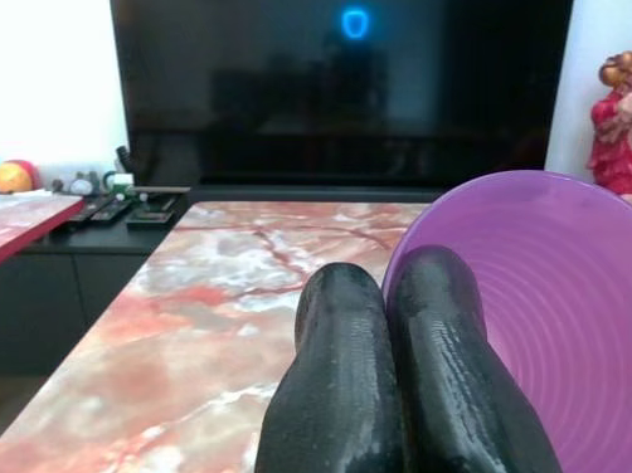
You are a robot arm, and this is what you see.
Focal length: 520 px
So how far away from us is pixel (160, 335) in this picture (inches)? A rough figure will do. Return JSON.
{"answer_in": 19}
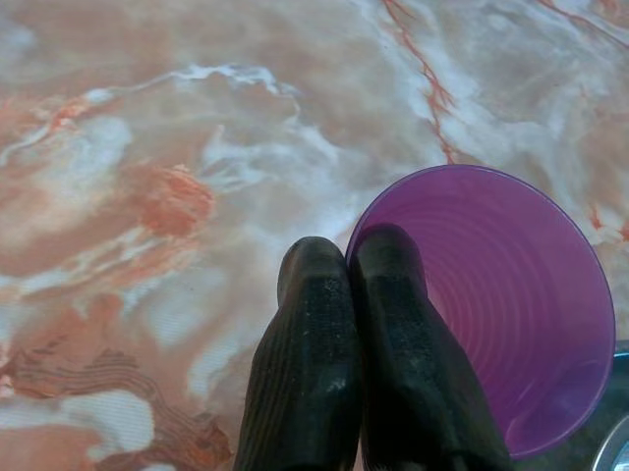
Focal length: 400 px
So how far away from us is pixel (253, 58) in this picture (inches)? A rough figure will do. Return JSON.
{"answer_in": 10}
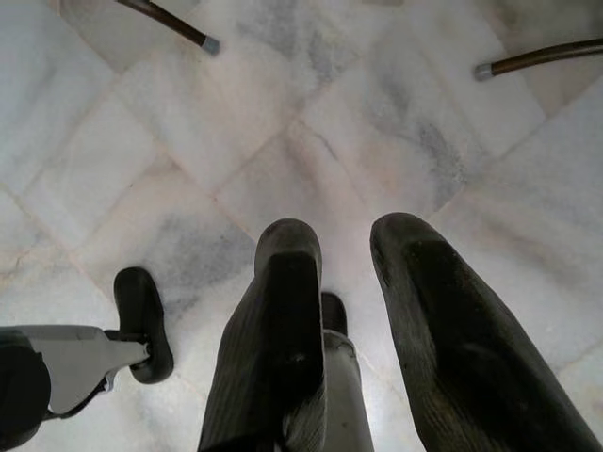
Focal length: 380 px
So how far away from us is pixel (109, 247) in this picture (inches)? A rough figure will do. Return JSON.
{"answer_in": 26}
